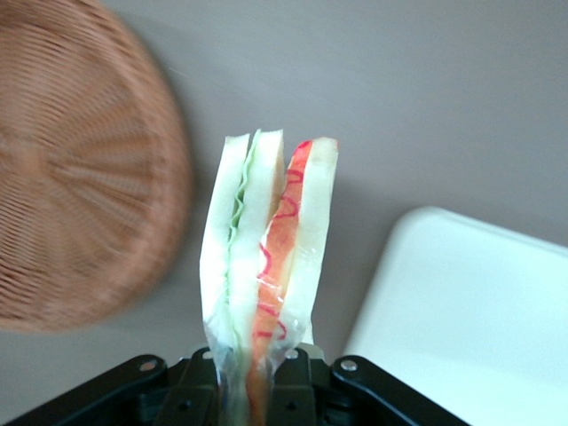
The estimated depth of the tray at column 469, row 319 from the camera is 0.326 meters.
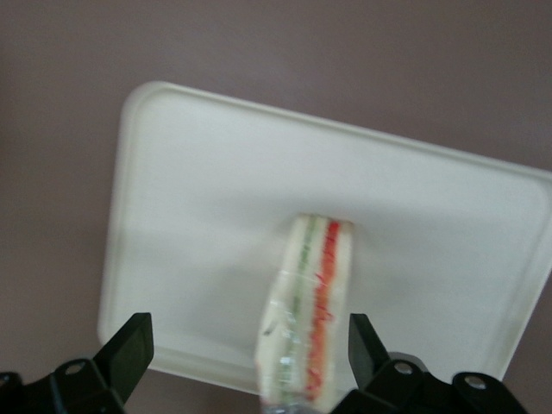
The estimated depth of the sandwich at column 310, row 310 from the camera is 0.240 meters.
